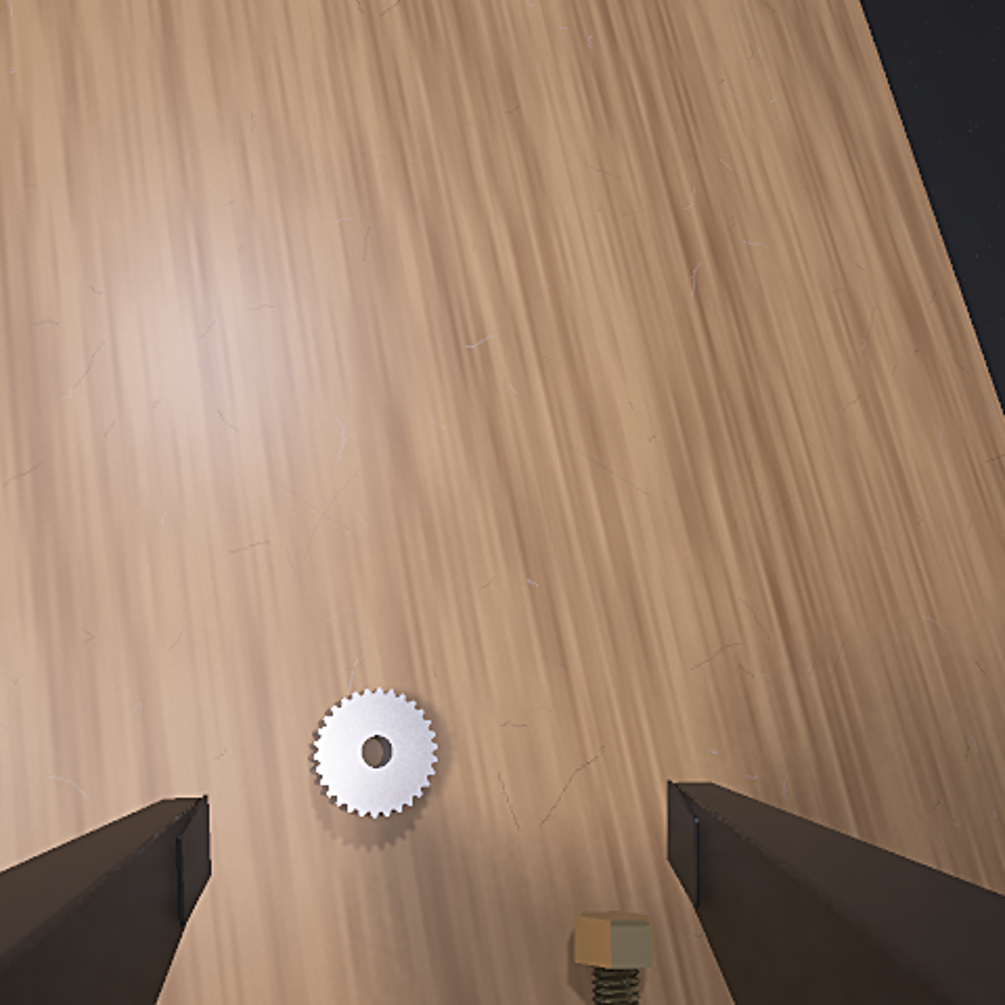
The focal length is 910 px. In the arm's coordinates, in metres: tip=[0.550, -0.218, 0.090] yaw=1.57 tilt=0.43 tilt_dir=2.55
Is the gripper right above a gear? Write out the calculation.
Gear: pixel (396, 758)
Going straight down, the gripper lands at: (361, 812)
Offset right in the picture ≈ 0.008 m
Offset up in the picture ≈ 0.012 m
Picture right, in the arm's axes = (cos(yaw), sin(yaw)) = (cos(1.57), sin(1.57)) = (0.001, 1.000)
Picture up, in the arm's axes = (-sin(yaw), cos(yaw)) = (-1.000, 0.001)
Move = offset right * picture right + offset up * picture up = 0.008 * (0.001, 1.000) + 0.012 * (-1.000, 0.001) = (-0.012, 0.008) m
Target = tip + move = (0.550, -0.218) + (-0.012, 0.008) = (0.538, -0.210) m
Length of the move = sqrt((-0.012)^2 + 0.008^2) = 0.014 m
Lined up (within 0.02 m)? 0.014 < 0.02, so yes
